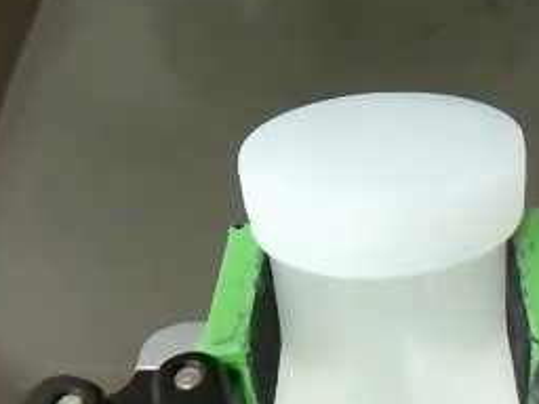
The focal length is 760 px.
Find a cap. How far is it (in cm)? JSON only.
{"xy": [380, 177], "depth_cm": 12.5}
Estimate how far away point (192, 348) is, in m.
0.117
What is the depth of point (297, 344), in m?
0.130
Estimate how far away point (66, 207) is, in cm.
23.9
